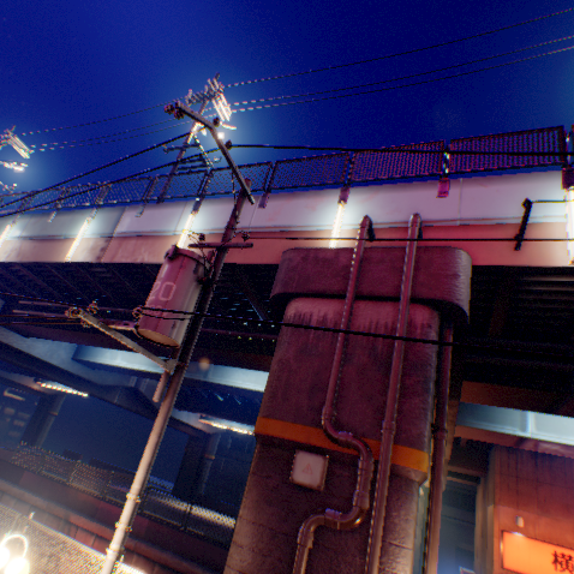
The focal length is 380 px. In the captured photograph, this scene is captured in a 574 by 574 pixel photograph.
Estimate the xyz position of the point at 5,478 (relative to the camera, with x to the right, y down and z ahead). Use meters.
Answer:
(-16.06, 10.91, 20.02)

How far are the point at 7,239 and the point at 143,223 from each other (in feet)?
25.4

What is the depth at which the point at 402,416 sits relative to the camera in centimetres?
693

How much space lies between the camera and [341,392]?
294 inches

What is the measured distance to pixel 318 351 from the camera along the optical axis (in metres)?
8.08

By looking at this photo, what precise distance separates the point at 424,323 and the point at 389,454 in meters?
2.65

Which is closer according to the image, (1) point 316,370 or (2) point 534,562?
(1) point 316,370

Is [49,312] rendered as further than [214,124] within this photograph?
Yes

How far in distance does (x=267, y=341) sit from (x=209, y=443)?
31.7 m

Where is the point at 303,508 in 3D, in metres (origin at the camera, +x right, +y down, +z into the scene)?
(0.27, 3.95, 6.64)

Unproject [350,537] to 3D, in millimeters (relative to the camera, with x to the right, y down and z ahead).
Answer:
(1028, 4153, 6214)

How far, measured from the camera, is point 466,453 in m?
24.3

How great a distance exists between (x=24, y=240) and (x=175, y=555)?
14780 mm

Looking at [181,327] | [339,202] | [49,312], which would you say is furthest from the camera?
[49,312]

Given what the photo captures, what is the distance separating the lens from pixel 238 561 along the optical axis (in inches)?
256

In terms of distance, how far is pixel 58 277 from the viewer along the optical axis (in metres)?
15.5

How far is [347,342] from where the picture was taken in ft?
26.2

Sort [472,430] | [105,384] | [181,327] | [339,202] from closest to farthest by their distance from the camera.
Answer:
[181,327] < [339,202] < [472,430] < [105,384]

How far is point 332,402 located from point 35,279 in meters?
15.3

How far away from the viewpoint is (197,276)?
6698 mm

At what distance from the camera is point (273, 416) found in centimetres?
764

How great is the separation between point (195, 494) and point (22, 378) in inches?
1062

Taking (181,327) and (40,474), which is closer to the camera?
(181,327)
